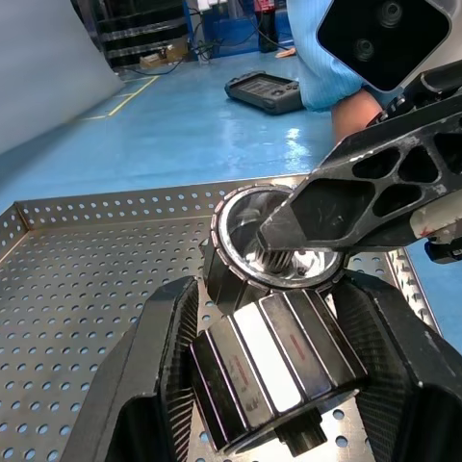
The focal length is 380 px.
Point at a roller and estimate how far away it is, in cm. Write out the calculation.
Pixel: (271, 361)
Edges: (202, 415), (347, 342)
Apparent size = sqrt((347 - 202)^2 + (415 - 342)^2) = 162 px
Real size: about 3.4 cm
Distance = focal length * real size / apparent size = 380 * 3.4 / 162 = 8.0 cm
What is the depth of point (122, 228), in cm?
40.0
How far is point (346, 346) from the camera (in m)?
0.08
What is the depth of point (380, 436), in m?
0.07
